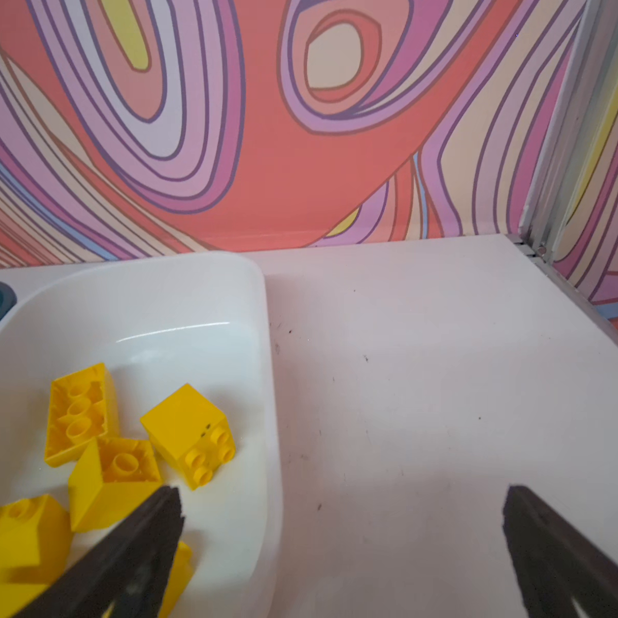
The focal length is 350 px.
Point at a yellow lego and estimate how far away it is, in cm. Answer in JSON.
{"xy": [186, 426], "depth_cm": 19.1}
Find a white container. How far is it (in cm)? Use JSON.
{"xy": [169, 318], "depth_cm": 28.9}
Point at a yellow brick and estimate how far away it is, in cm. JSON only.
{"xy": [114, 479], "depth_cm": 17.8}
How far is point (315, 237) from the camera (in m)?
0.452
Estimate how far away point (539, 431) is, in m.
0.222
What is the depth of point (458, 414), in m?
0.231
